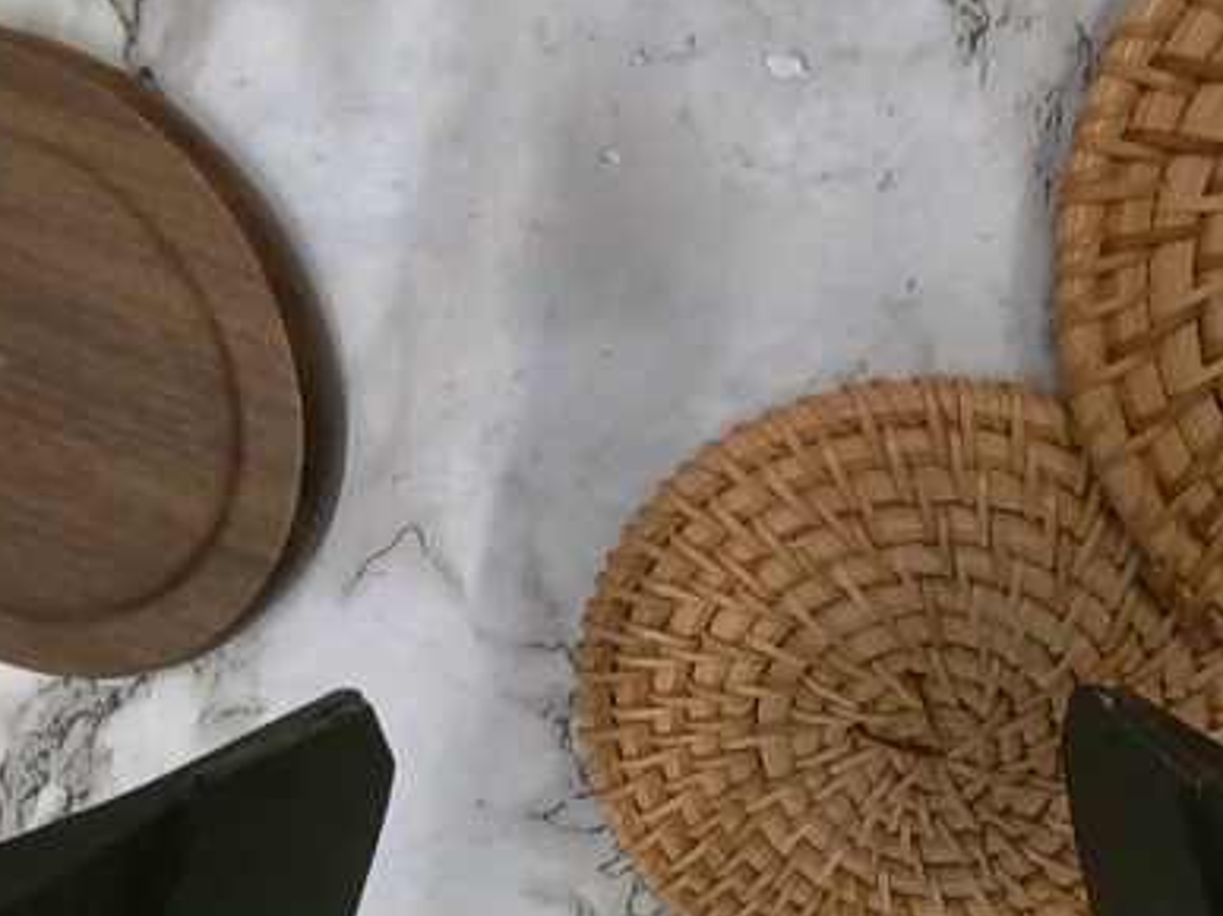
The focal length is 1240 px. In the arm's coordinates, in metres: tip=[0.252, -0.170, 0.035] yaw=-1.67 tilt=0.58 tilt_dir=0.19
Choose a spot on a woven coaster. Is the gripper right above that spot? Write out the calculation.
Woven coaster: pixel (845, 626)
Where the gripper would land: (744, 674)
Gap right in the picture ≈ 0.013 m
Gap up in the picture ≈ 0.006 m
Picture right, in the arm's axes = (cos(yaw), sin(yaw)) = (cos(-1.67), sin(-1.67)) = (-0.099, -0.995)
Picture up, in the arm's axes = (-sin(yaw), cos(yaw)) = (0.995, -0.099)
Move = gap right × picture right + gap up × picture up = 0.013 × (-0.099, -0.995) + 0.006 × (0.995, -0.099) = (0.005, -0.014) m
Goal = tip + move = (0.252, -0.170) + (0.005, -0.014) = (0.257, -0.184) m
Length of the move = √(0.005² + (-0.014)²) = 0.015 m
Lined up (within 0.02 m)? 0.015 < 0.02, so yes
